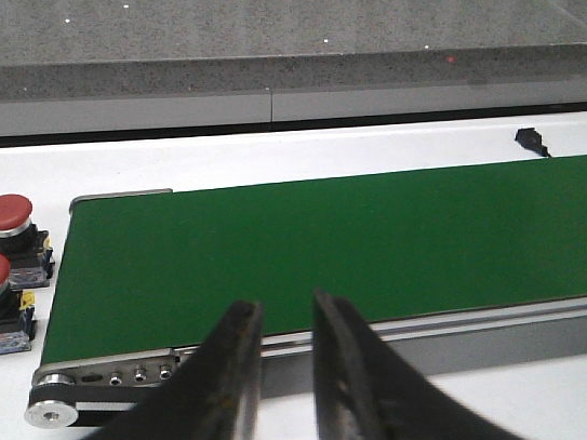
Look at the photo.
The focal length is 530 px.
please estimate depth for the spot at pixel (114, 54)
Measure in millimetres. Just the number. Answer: 545
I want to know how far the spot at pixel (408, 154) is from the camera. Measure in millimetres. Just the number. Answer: 594
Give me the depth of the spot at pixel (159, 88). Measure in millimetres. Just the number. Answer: 563
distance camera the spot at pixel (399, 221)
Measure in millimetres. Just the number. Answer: 410
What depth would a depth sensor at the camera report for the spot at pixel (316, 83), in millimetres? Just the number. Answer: 585
